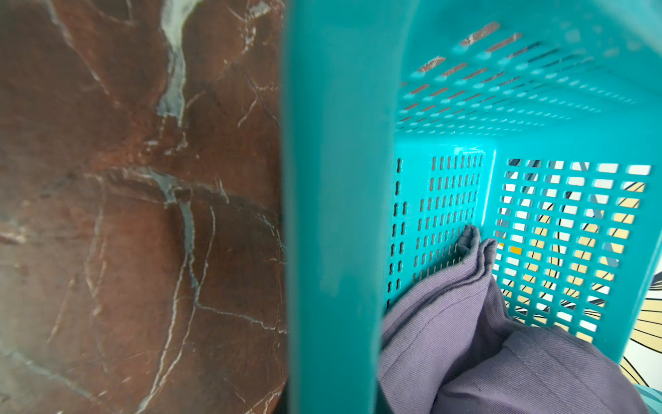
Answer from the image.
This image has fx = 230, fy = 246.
camera-to-pixel (342, 317) distance:
4.8 cm
pixel (229, 125) depth value:
11.0 cm
measured depth of pixel (413, 239):
18.9 cm
viewer distance to pixel (547, 185):
19.2 cm
viewer distance to pixel (228, 15):
10.2 cm
